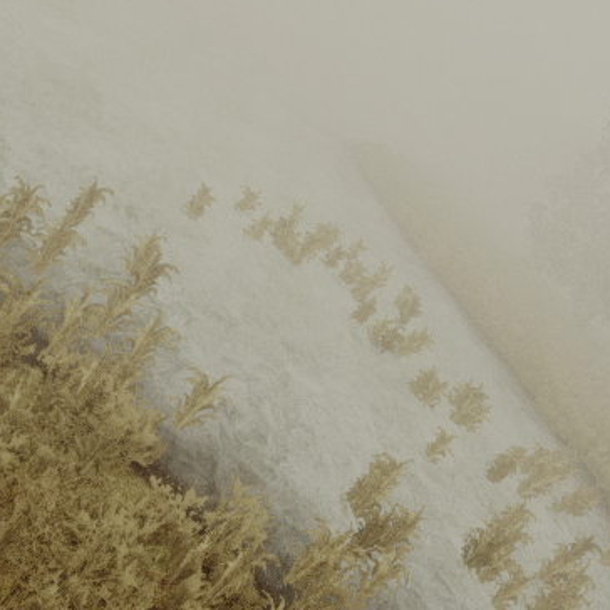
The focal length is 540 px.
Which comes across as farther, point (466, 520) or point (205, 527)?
point (466, 520)

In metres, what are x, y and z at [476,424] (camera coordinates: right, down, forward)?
(3.57, 2.47, 10.61)

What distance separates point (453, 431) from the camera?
9.78m

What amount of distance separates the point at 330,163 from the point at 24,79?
11820 mm

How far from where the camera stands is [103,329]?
5680 millimetres

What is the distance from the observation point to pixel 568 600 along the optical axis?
256 inches

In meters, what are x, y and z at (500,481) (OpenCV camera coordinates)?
(3.30, 2.97, 8.59)

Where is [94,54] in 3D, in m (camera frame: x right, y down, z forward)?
(-4.68, -5.71, 13.10)

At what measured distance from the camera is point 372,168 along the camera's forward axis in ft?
72.5

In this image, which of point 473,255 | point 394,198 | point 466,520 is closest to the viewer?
point 466,520

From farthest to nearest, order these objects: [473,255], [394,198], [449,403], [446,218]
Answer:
[446,218] → [473,255] → [394,198] → [449,403]

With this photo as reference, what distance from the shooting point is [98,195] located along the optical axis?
690 centimetres

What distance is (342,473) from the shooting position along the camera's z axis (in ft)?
22.2

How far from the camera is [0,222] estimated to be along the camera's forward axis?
5820 millimetres

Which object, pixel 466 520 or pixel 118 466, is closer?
pixel 118 466

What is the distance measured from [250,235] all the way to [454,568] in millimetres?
6481

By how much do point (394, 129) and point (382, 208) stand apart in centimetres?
3337

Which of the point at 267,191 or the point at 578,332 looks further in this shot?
the point at 578,332

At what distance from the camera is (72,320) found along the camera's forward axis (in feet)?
16.4

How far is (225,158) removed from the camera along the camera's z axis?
13457 millimetres
